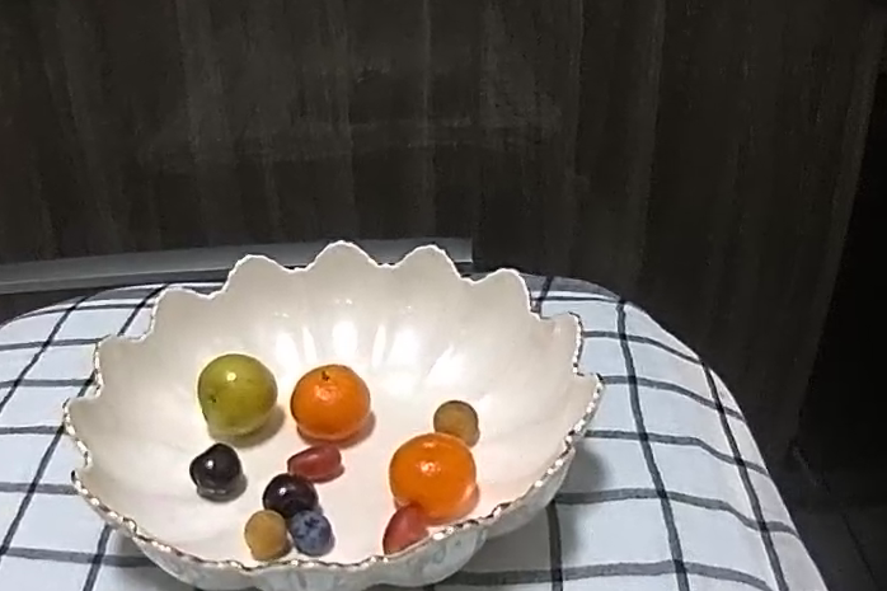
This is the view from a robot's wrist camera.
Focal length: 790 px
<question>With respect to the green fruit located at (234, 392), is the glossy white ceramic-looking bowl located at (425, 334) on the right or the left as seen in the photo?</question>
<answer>right</answer>
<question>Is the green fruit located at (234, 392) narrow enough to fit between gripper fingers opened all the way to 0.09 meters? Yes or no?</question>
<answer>yes</answer>
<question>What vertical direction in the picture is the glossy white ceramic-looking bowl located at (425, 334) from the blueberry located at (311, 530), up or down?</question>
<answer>up</answer>
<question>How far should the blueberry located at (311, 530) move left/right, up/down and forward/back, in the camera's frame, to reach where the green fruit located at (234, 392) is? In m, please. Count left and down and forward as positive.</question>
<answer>(0.052, -0.069, 0.058)</answer>
